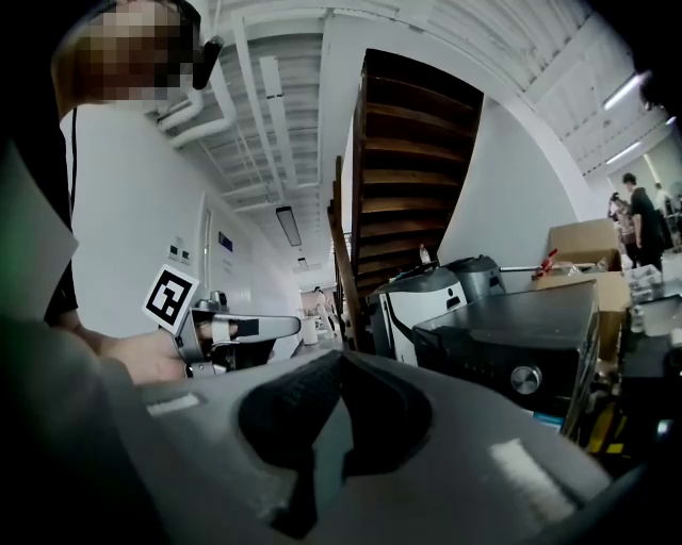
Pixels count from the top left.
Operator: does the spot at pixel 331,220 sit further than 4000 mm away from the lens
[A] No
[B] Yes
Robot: [A] No
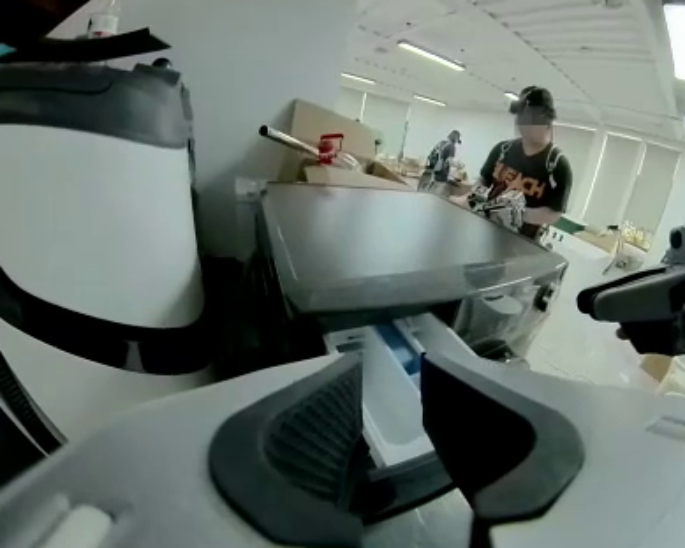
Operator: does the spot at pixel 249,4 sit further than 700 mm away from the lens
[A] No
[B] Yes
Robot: [B] Yes
